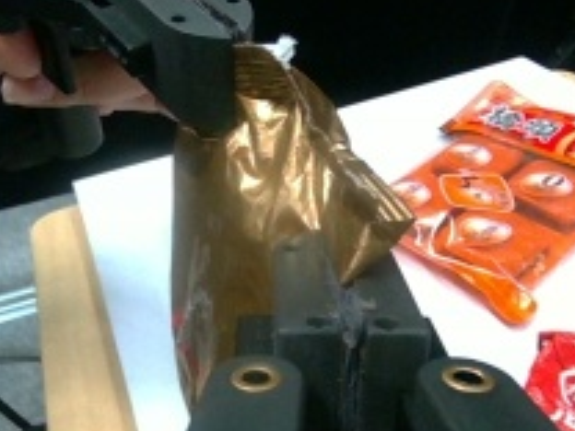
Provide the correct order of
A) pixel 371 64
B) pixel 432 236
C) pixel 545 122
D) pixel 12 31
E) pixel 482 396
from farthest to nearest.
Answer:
pixel 371 64, pixel 545 122, pixel 432 236, pixel 12 31, pixel 482 396

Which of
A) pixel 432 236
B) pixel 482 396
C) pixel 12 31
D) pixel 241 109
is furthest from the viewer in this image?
pixel 432 236

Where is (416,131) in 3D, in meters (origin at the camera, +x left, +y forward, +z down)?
(-0.119, 0.573, -0.078)

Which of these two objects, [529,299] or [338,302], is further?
[529,299]

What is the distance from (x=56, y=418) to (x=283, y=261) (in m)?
0.328

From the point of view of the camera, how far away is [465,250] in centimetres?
40.3

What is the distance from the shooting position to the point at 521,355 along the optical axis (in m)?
0.355

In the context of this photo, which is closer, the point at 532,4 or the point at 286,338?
the point at 286,338

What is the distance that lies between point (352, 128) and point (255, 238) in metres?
0.492

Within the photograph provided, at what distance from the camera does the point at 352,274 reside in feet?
0.315

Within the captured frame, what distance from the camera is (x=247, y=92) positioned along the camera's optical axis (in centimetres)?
11.5

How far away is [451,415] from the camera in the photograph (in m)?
0.065

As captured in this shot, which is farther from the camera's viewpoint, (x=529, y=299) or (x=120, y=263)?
(x=120, y=263)

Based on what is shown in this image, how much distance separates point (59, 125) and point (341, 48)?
3.755ft

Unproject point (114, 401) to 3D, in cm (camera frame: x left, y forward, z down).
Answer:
(10.8, 36.5, 11.7)

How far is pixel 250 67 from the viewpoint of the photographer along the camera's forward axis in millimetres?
115

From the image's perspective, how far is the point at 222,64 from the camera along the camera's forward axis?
123mm

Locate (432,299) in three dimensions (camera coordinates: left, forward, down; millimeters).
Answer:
(-96, 398, 56)

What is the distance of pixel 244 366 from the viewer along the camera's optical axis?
0.239 feet

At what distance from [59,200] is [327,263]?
161.6 cm

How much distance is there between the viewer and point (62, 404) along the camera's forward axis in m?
0.370

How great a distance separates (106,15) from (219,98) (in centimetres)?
4.3

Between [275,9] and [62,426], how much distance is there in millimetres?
995
